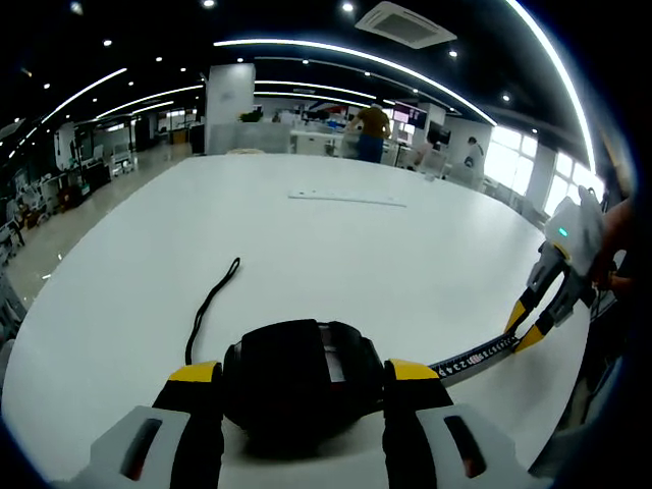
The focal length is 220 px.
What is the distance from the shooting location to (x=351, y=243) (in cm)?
31.5

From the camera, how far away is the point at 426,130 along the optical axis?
2.85 metres

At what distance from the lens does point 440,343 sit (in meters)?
0.18

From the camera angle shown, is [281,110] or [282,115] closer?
[282,115]

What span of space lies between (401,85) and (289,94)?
3101 mm

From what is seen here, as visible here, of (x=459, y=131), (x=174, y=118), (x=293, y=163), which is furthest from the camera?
(x=459, y=131)

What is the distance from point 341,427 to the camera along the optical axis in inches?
4.59

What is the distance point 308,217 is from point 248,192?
0.574ft

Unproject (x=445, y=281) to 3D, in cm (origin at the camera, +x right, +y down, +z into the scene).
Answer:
(18.9, 3.4, 26.6)

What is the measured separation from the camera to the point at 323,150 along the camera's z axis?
2770mm

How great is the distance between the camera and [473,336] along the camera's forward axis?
0.19m

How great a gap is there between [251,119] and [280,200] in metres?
3.26

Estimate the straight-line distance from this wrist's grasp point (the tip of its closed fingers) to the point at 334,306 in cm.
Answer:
10.0

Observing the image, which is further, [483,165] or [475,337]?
[483,165]

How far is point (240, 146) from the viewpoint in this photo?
965 mm

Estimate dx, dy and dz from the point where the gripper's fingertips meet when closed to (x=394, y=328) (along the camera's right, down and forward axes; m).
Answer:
(0.077, 0.012, 0.080)

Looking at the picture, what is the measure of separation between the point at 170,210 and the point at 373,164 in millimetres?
923

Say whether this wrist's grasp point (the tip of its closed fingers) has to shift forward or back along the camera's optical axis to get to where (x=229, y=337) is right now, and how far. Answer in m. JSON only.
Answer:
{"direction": "forward", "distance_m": 0.052}

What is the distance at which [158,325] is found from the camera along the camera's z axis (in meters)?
0.16

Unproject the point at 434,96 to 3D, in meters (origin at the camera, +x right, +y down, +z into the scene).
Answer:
(3.306, -4.392, 3.963)

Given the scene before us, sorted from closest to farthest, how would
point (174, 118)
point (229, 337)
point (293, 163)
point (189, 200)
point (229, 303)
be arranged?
point (229, 337) → point (229, 303) → point (189, 200) → point (293, 163) → point (174, 118)

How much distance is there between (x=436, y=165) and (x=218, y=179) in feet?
9.46

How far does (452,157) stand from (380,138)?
3.93 m

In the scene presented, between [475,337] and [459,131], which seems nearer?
[475,337]

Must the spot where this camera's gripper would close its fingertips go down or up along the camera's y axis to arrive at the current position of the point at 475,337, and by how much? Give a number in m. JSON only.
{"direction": "down", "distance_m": 0.034}

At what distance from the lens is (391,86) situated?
14.174 ft

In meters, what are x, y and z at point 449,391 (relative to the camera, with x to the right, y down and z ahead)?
(0.122, 0.119, 0.137)
